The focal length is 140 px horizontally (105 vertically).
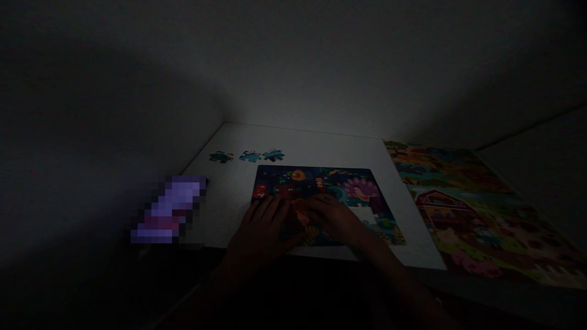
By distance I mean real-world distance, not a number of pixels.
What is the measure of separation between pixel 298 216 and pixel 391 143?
18.30 inches

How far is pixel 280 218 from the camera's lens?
0.895 ft

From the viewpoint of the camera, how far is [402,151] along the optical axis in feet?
1.564

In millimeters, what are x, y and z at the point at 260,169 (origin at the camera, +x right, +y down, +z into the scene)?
(-78, 15, 372)

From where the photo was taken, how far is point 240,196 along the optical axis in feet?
1.041

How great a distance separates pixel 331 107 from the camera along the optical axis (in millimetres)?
500

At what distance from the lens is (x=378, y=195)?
1.139 ft

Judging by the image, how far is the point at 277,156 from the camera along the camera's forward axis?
40.7 cm

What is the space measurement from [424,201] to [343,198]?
204 mm

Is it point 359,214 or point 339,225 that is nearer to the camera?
point 339,225

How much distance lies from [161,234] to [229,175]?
0.619 ft

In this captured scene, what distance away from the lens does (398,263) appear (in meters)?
0.229

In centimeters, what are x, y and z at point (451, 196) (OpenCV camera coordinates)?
(41.7, 10.7, 37.0)

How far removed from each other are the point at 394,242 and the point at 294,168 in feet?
0.951

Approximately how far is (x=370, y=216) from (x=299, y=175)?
0.200 m

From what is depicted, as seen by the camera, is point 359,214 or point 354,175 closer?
point 359,214

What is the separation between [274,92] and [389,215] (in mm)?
573

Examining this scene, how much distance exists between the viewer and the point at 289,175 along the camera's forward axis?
36.6cm

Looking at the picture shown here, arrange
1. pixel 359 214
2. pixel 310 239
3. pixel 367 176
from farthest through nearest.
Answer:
1. pixel 367 176
2. pixel 359 214
3. pixel 310 239

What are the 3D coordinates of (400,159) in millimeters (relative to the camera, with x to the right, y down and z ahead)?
(344, -26, 447)

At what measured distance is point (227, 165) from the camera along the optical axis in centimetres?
37.4

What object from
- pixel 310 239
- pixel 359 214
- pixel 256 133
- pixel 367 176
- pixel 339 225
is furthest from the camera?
pixel 256 133

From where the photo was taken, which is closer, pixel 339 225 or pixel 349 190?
pixel 339 225
